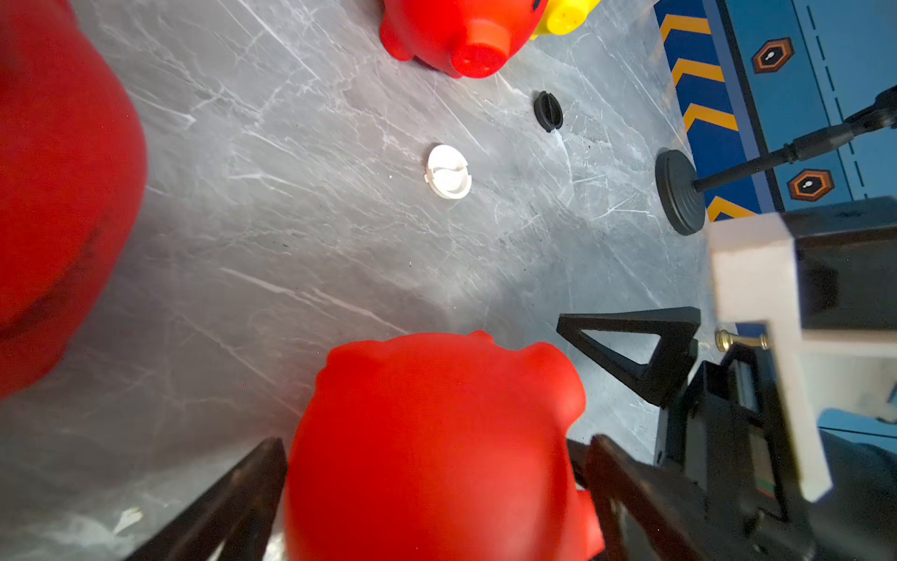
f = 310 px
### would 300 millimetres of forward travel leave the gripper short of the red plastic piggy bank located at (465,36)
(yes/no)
No.

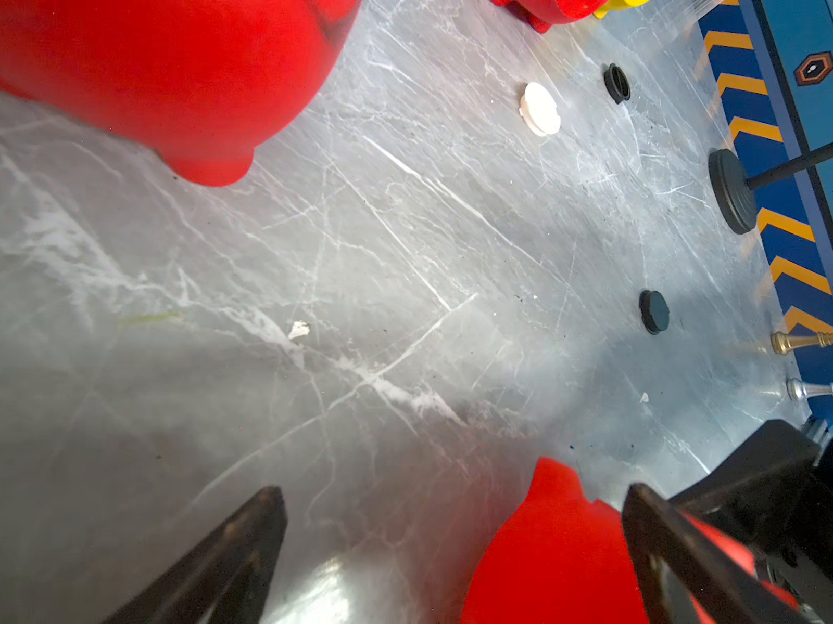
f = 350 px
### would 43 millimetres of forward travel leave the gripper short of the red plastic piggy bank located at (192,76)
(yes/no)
No.

